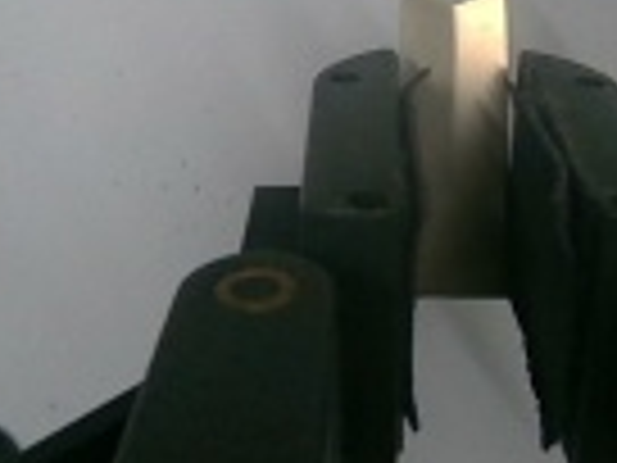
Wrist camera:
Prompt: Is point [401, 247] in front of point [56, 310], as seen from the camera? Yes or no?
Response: yes

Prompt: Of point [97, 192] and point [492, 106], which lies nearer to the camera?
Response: I'd say point [492, 106].

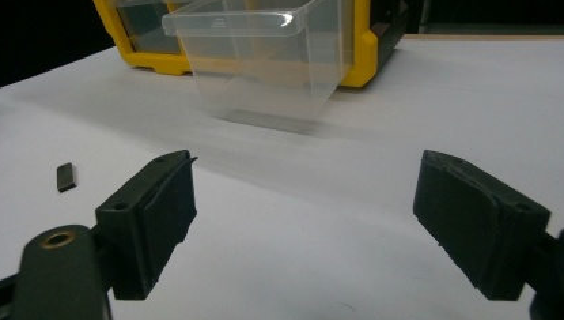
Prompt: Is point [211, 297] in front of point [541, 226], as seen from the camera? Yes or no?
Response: no

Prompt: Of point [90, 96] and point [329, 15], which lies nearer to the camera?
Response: I'd say point [329, 15].

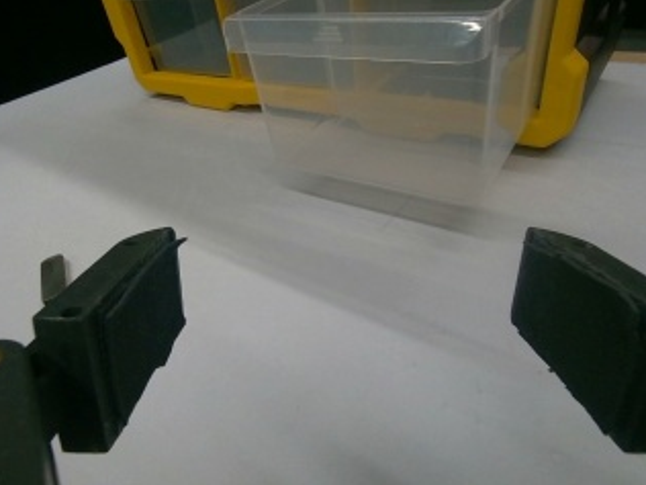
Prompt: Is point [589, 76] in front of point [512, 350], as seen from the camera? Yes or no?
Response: no

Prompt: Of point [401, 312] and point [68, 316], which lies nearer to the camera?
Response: I'd say point [68, 316].

